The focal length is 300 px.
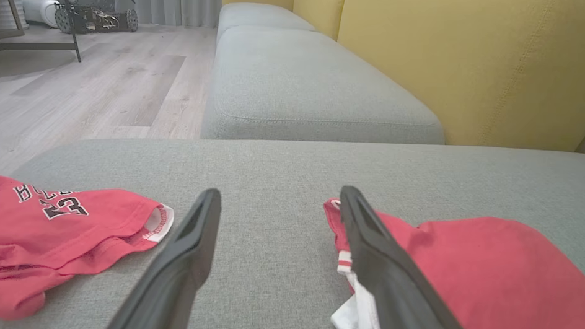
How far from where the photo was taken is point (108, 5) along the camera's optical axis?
275.1 cm

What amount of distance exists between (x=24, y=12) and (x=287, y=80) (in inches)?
129.28

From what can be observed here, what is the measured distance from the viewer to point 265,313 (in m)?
0.218

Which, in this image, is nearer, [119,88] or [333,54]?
[333,54]

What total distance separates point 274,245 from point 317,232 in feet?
0.149

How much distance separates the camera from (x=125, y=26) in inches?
111.00

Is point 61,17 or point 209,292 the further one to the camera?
point 61,17

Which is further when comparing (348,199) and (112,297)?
(112,297)

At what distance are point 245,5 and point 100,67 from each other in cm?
119.5

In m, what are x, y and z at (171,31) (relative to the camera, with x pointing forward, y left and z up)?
(3.064, 1.247, 1.368)

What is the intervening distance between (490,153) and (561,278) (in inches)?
12.35

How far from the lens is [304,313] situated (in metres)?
0.221

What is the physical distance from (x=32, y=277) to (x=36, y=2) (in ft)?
11.759

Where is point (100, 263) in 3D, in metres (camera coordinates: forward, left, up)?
(0.232, 0.155, -0.080)

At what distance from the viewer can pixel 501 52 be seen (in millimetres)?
642

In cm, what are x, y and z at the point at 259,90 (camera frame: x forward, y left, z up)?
(69.6, 7.6, 17.1)

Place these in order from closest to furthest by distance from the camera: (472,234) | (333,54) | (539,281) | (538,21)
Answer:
(539,281)
(472,234)
(538,21)
(333,54)

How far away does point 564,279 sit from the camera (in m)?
0.234

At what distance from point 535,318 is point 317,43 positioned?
118.7cm

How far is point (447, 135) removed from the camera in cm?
78.8

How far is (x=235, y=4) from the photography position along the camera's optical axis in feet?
8.231

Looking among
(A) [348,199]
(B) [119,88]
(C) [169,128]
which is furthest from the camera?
(B) [119,88]

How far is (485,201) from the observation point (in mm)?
364
